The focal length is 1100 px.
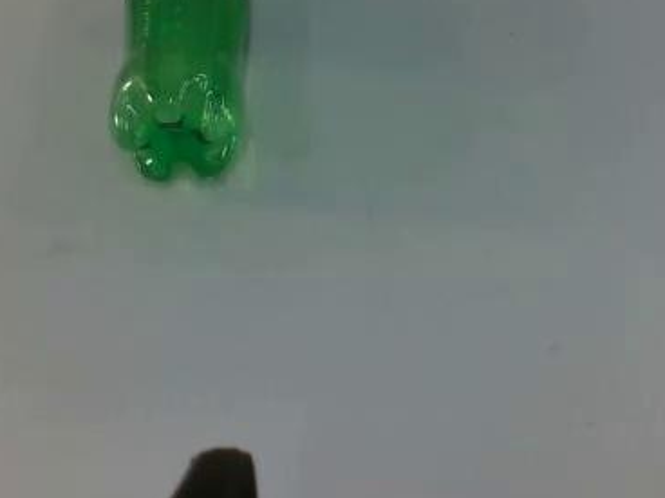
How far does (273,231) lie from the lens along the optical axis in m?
0.50

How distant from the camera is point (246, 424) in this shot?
0.44m

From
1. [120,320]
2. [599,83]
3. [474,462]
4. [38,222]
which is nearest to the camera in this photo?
[474,462]

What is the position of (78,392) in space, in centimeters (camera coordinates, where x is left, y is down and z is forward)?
(10.3, 5.8, 44.7)

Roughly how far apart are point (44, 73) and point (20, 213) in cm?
9.7

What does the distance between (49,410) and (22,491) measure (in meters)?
0.04

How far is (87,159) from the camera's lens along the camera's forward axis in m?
0.53

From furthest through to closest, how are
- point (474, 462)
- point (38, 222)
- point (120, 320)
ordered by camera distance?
point (38, 222), point (120, 320), point (474, 462)

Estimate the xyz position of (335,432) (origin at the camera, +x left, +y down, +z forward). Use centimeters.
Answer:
(-0.1, 7.2, 43.4)

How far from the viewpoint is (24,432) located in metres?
0.43

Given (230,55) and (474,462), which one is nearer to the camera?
(474,462)

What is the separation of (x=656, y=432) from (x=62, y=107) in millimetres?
321

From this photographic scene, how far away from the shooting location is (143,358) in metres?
0.46

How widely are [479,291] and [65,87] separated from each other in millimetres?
240

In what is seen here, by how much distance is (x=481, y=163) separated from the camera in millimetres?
525

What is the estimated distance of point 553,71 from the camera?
22.24 inches

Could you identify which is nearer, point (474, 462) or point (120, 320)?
point (474, 462)

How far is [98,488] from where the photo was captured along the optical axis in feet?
1.38

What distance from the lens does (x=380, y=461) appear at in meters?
0.43

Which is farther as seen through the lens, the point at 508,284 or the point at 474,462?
the point at 508,284

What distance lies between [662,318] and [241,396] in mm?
179

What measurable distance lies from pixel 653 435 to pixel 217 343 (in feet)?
0.58

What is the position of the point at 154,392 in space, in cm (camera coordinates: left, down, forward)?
(7.2, 5.8, 44.6)
